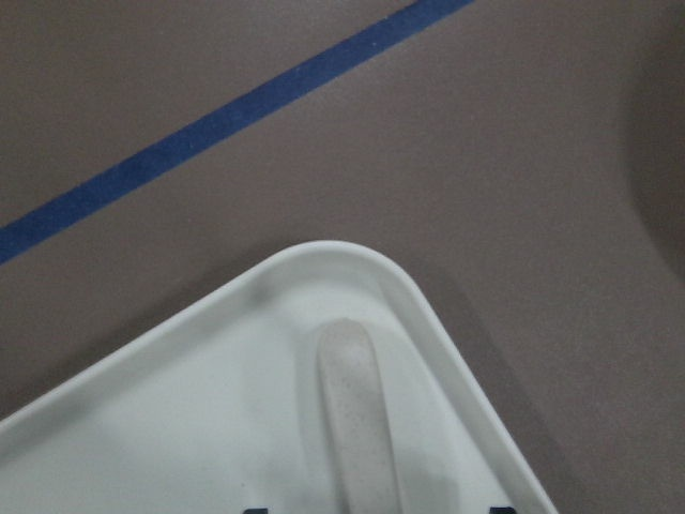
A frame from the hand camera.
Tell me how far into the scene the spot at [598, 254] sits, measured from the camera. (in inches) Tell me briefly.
Depth: 6.7 inches.
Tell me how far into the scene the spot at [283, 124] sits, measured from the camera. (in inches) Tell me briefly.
Depth: 6.4 inches.
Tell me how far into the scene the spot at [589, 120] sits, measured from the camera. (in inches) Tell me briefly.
Depth: 6.8 inches.
